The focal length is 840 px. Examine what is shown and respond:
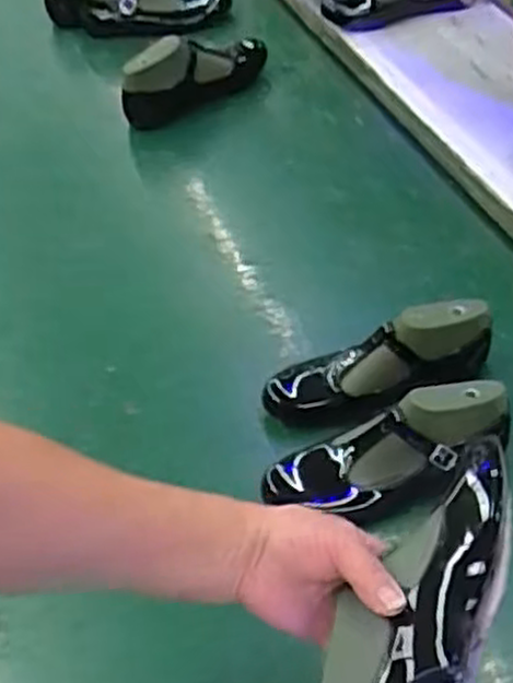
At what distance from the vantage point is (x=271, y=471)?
80.4 centimetres

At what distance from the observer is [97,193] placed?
1.195 m

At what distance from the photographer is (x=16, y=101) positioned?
138.1cm

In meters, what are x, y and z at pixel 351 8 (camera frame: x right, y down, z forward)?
(0.148, -0.499, 1.347)

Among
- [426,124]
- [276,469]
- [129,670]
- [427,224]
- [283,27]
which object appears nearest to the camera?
[129,670]

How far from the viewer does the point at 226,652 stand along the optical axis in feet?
2.290

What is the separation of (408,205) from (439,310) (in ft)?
1.006

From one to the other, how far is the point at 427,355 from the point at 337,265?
233 mm

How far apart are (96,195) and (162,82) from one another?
0.644 feet

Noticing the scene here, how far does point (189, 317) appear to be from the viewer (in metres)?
1.013

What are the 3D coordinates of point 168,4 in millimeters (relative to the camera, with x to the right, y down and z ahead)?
(-137, -538, 1469)

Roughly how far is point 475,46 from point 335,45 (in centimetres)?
23.3

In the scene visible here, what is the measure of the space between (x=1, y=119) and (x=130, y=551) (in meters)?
1.018

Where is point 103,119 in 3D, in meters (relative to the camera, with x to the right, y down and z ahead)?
(-0.220, -0.319, 1.312)

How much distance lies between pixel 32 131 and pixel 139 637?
84.8cm

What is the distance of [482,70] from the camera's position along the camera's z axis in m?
1.237

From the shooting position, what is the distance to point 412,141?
121.9 centimetres

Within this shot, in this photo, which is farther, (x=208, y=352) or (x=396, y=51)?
(x=396, y=51)

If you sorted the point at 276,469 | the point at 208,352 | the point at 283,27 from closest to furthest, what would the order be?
the point at 276,469 < the point at 208,352 < the point at 283,27

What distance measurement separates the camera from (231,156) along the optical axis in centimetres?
123.5

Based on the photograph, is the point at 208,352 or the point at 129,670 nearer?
the point at 129,670

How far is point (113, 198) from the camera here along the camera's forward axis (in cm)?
118.6

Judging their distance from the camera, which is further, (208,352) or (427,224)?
(427,224)
